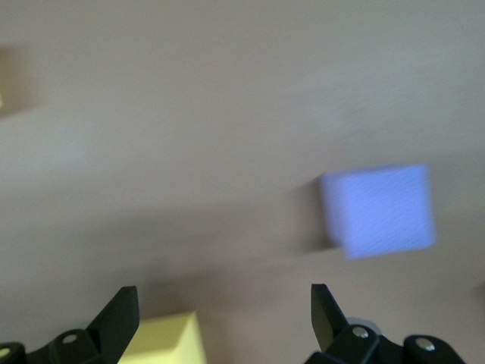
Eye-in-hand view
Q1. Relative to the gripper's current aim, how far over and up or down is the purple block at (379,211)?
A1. right by 0.106 m, up by 0.035 m

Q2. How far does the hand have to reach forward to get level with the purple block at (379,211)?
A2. 0.045 m

